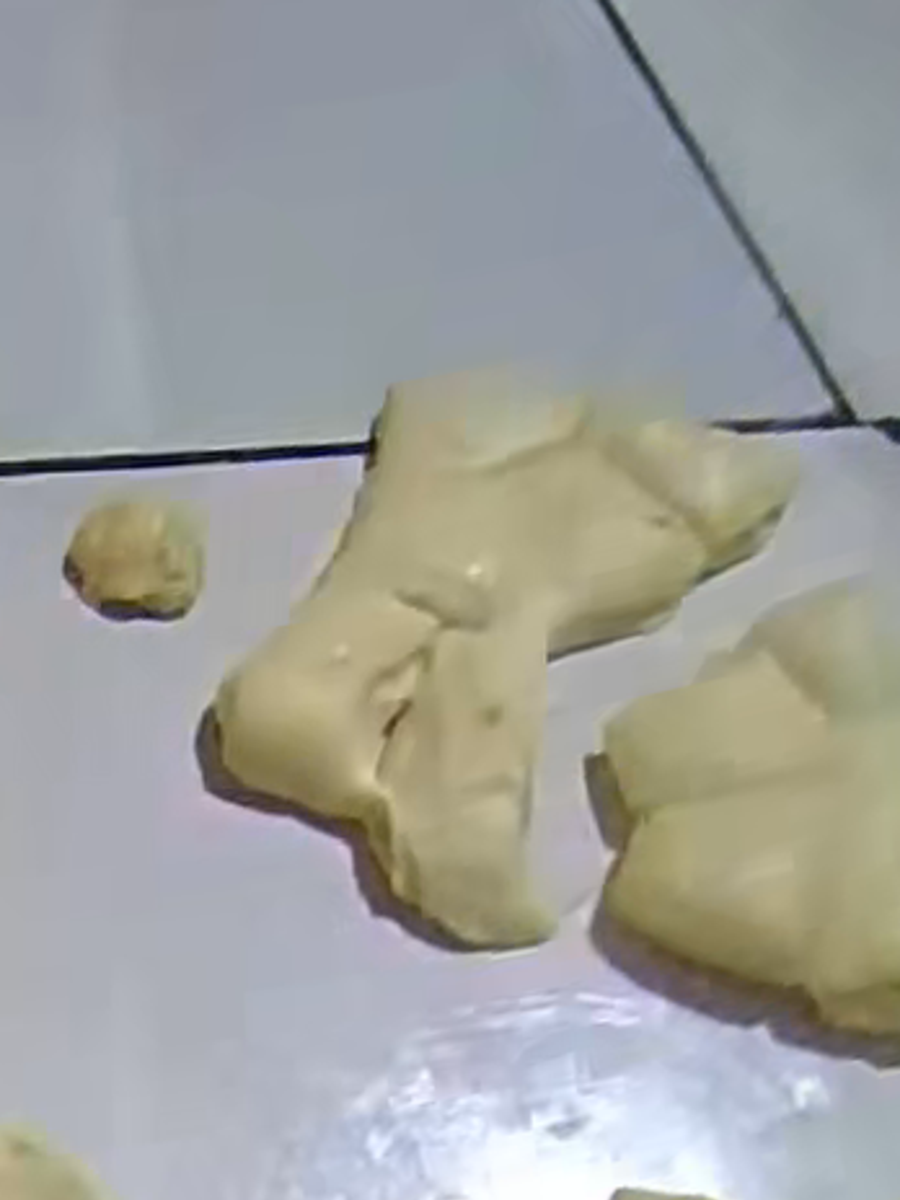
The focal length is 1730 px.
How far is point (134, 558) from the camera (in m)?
0.43
